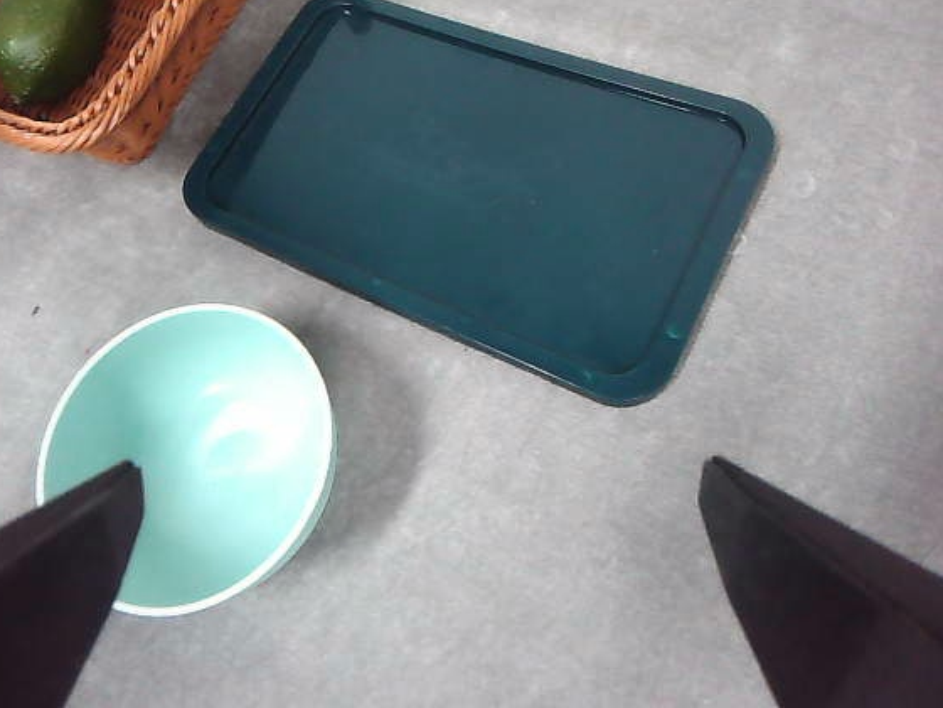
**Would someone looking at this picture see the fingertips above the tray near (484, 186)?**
no

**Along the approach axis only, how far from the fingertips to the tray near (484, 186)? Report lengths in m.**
0.267 m

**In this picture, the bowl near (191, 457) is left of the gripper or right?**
left

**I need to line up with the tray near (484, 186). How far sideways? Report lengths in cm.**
right by 3.1 cm

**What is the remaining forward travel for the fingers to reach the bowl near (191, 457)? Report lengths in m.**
0.191 m

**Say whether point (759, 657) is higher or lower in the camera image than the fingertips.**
lower

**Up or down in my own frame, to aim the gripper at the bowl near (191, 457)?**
down

